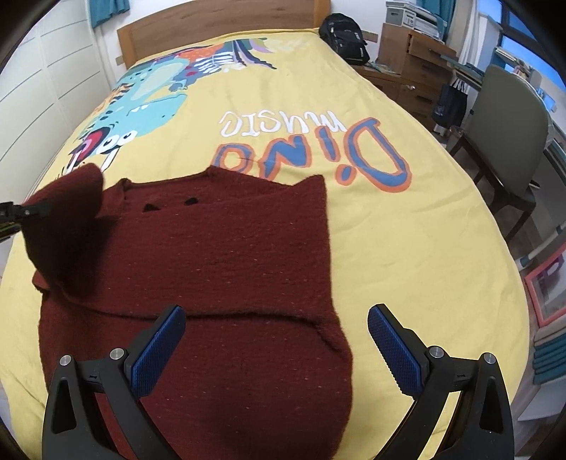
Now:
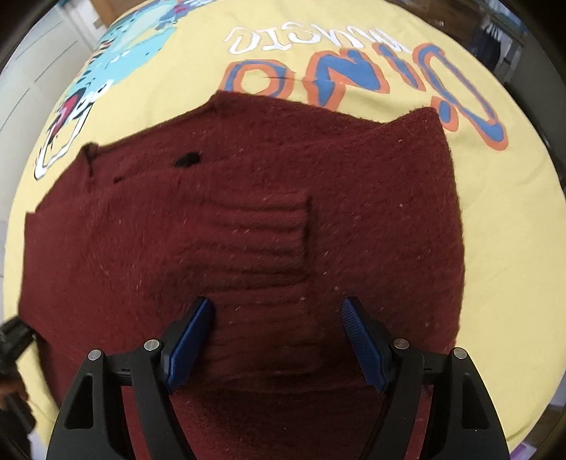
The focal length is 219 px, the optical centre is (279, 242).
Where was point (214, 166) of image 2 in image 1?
[204, 205]
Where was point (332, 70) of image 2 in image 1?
[278, 153]
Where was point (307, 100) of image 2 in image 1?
[258, 174]
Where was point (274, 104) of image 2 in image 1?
[239, 176]
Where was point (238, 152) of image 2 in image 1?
[217, 200]
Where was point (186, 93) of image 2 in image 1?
[192, 161]
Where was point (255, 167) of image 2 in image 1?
[224, 207]
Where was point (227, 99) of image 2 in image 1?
[215, 171]
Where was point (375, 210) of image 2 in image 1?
[277, 227]
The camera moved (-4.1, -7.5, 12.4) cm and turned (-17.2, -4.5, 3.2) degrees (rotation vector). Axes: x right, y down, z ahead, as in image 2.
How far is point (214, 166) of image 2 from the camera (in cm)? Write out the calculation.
Same point in image 1: (204, 205)
Lens distortion: small
Corrected for the turn = (204, 205) rotated by (17.2, 4.5, -3.2) degrees = (212, 138)
Disparity in y = 138 − 166 = -28 px
Pixels from centre = 138 − 242 = -104 px
Depth = (focal length × move down − pixels from centre × move ahead) / disparity = (219 × (-7.5) − (-104) × 12.4) / (-28) = (-1642.5 − (-1289.6)) / (-28) = -352.9 / (-28) = 12.6 cm
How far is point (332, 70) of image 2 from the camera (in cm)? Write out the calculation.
Same point in image 1: (278, 153)
Lens distortion: too large to triangulate
Depth by eye ≈ 16.3 cm
